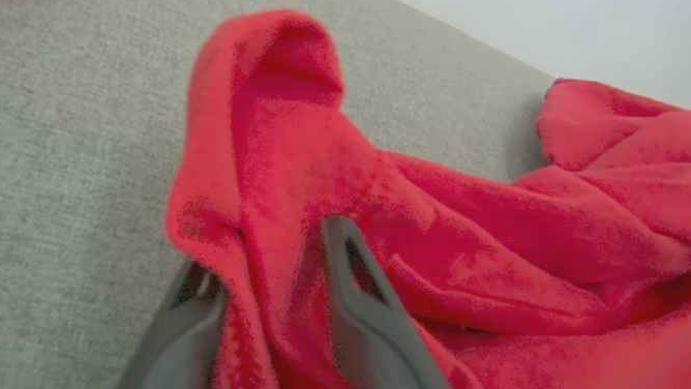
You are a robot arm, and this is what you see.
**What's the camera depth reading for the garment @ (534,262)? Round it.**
Approximately 16 cm.

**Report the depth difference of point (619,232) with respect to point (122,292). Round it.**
Roughly 4 cm farther from the camera.

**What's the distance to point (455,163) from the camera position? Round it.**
22 cm from the camera.

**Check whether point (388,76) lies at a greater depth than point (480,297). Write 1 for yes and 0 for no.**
1

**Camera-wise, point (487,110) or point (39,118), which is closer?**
Point (39,118) is in front.

